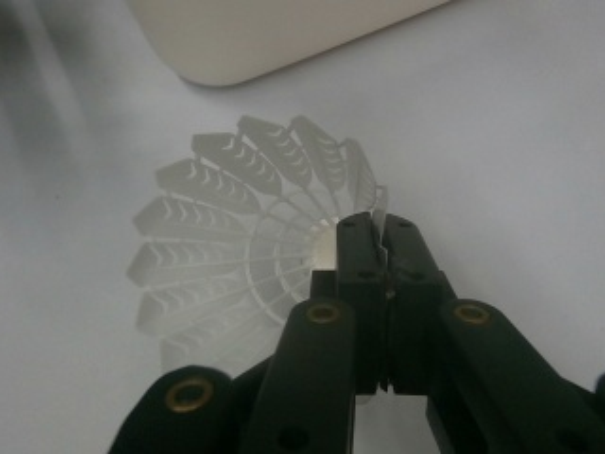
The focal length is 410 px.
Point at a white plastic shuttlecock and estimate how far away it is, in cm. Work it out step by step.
Position in the image: (256, 201)
Edges: (158, 335), (318, 127)
Size in pixels = sqrt((318 - 158)**2 + (335 - 127)**2) = 262 px
True size ~ 10.2 cm
Distance = focal length * true size / size in pixels = 410 * 10.2 / 262 = 16.0 cm
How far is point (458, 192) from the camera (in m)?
0.193
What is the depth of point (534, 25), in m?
0.239
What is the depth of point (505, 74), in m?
0.223
